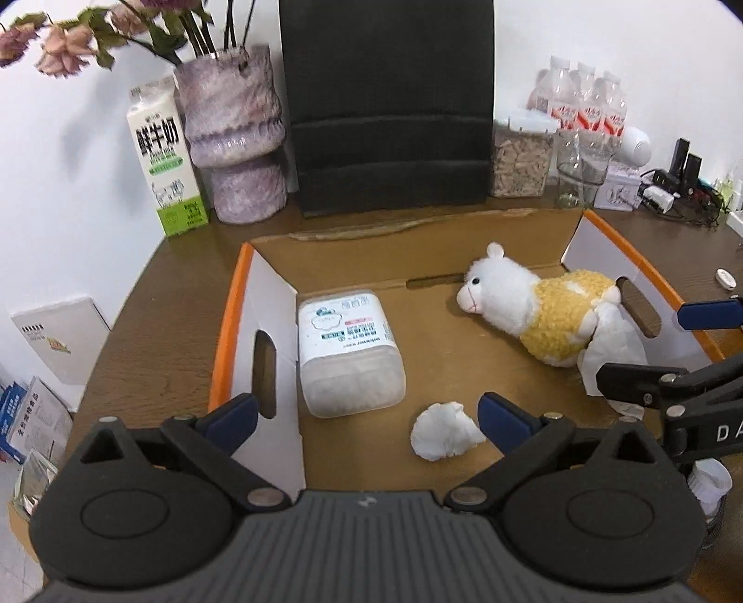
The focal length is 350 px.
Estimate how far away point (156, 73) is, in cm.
36.5
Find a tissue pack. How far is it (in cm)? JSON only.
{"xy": [348, 353], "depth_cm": 21.7}
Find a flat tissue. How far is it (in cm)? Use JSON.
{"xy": [609, 348], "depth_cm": 20.2}
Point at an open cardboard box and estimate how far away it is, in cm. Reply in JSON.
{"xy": [418, 251], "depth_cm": 30.7}
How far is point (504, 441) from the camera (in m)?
0.113
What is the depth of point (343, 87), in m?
0.346
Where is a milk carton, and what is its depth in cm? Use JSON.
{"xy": [165, 158], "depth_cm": 38.2}
